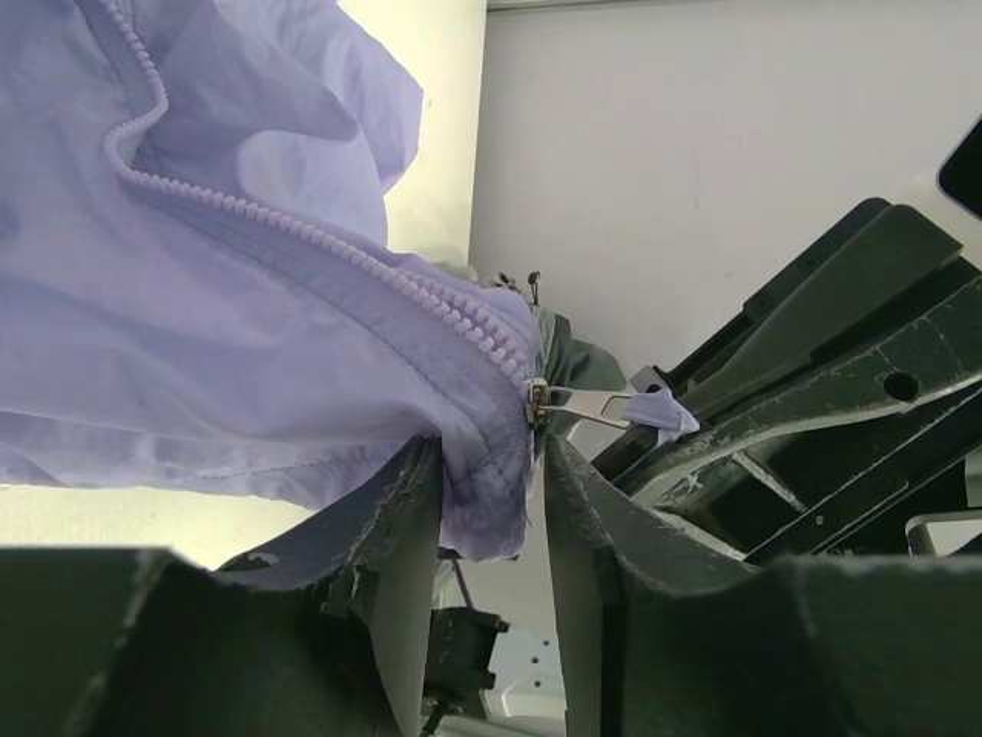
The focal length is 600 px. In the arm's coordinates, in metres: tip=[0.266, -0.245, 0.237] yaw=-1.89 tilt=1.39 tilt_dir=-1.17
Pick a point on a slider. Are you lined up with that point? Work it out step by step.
Slider: at (537, 403)
Spot straight below the gripper: (491, 447)
Error right in the image: about -0.008 m, ignoring height (the point only appears right of the landing spot because of the viewpoint)
Error up in the image: about 0.014 m
Image right, in the arm's axes = (cos(yaw), sin(yaw)) = (cos(-1.89), sin(-1.89)) = (-0.314, -0.949)
Image up, in the arm's axes = (-sin(yaw), cos(yaw)) = (0.949, -0.314)
Move = error right * image right + error up * image up = -0.008 * (-0.314, -0.949) + 0.014 * (0.949, -0.314) = (0.016, 0.003) m
New position = tip + move = (0.266, -0.245) + (0.016, 0.003) = (0.282, -0.242) m
Length of the move = sqrt(0.016^2 + 0.003^2) = 0.016 m
Lined up (within 0.02 m)? 0.016 < 0.02, so yes
